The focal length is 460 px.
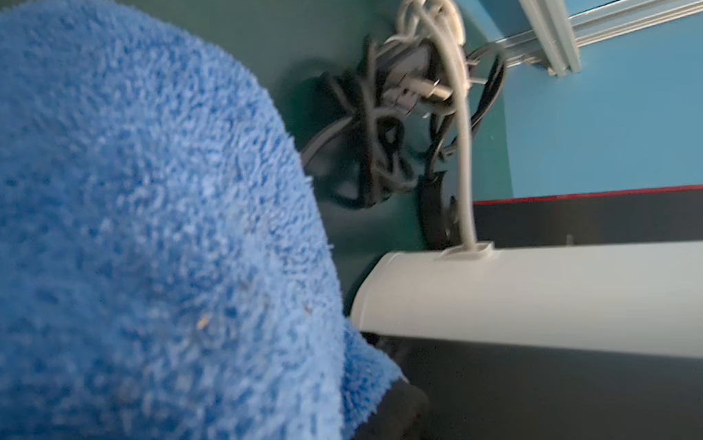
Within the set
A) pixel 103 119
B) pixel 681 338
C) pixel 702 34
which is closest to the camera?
pixel 103 119

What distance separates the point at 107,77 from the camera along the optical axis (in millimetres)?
59

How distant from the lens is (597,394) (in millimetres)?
209

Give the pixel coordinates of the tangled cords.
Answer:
[402,109]

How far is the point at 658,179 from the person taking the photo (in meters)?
0.699

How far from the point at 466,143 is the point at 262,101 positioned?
0.206 m

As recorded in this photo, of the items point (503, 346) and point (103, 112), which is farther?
point (503, 346)

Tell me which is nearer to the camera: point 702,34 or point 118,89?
point 118,89

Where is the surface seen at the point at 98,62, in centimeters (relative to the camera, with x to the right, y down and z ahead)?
(-3.7, -2.2, 6.0)

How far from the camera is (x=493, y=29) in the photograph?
61.3cm

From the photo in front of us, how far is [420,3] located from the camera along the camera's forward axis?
324mm

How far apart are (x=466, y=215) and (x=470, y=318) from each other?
5.4 centimetres

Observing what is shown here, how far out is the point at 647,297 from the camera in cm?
22.2

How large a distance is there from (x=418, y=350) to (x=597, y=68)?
61.2 cm

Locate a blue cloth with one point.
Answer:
(37, 287)

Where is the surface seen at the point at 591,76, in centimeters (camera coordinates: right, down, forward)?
(31.9, -19.0, 71.4)

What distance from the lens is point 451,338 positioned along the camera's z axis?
24.1 centimetres

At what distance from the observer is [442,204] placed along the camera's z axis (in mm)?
349

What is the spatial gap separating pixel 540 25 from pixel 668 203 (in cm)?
26.0
